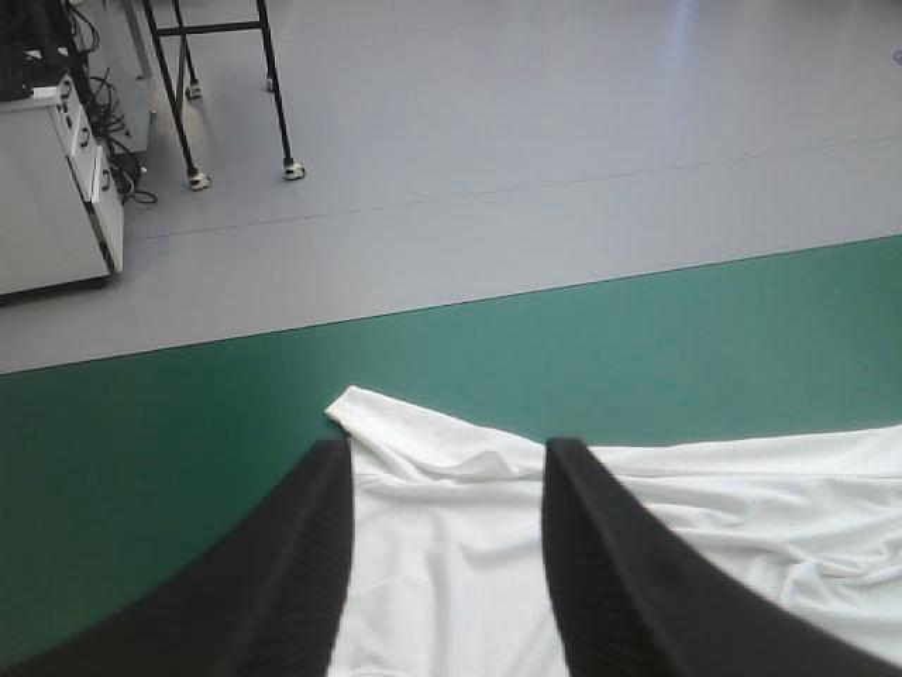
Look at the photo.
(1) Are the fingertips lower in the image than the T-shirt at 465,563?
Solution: no
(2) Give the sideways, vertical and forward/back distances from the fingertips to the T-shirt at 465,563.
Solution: 0.016 m to the right, then 0.284 m down, then 0.307 m forward
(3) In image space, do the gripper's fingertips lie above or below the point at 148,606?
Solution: above
